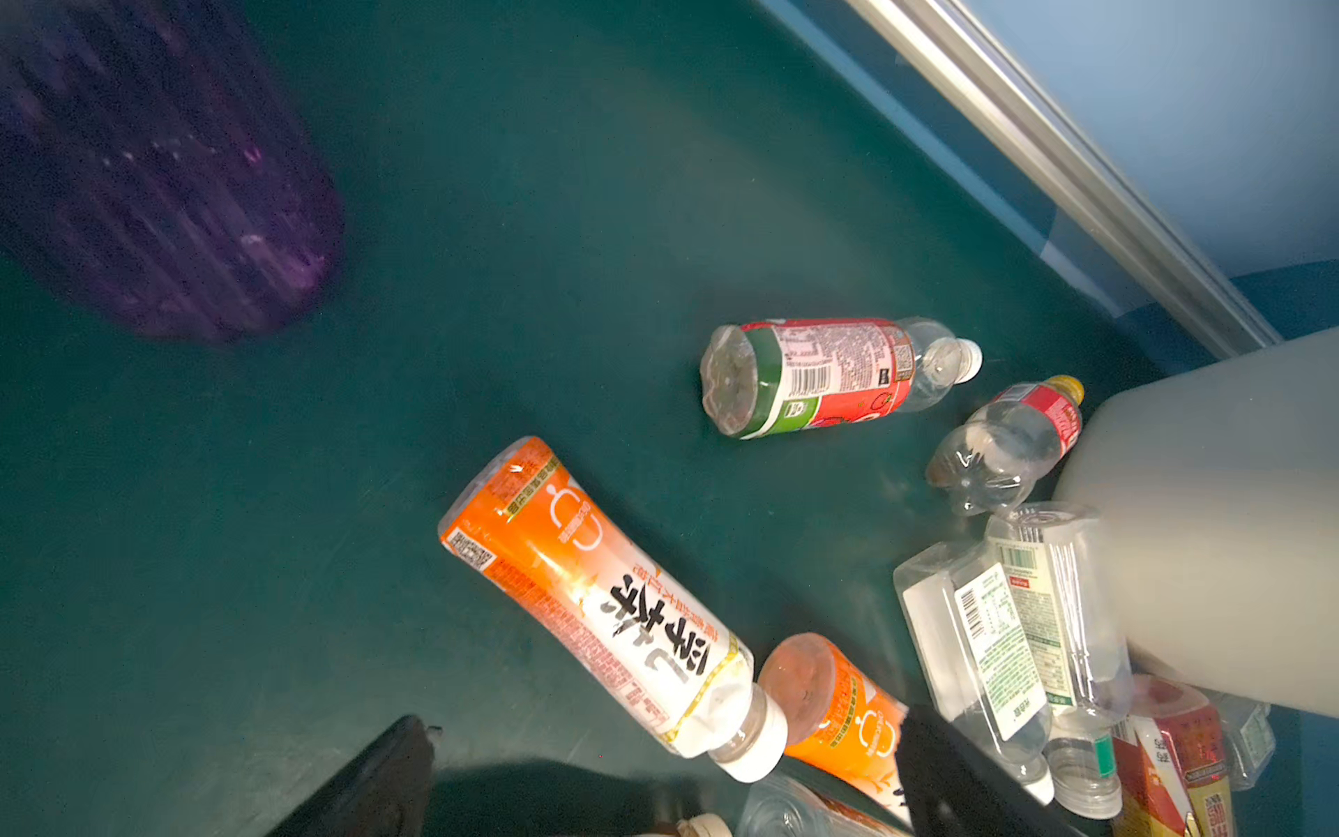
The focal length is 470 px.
**Please tell me the depth of the orange-and-white bottle at pixel column 601, row 601 as seen from the camera. Report lengths in centimetres. Digits only.**
19.6

**What's the physical length of the orange-and-white bottle at pixel column 601, row 601? Report lengths in centimetres. Digits only.**
18.2

